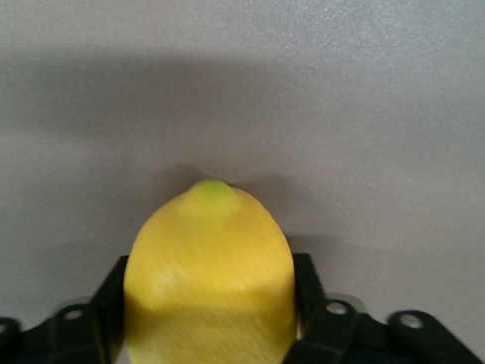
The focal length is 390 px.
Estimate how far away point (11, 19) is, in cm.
15.0
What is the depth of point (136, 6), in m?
0.148
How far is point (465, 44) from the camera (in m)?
0.149
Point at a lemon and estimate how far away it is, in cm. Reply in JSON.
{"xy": [208, 285], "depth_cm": 12.0}
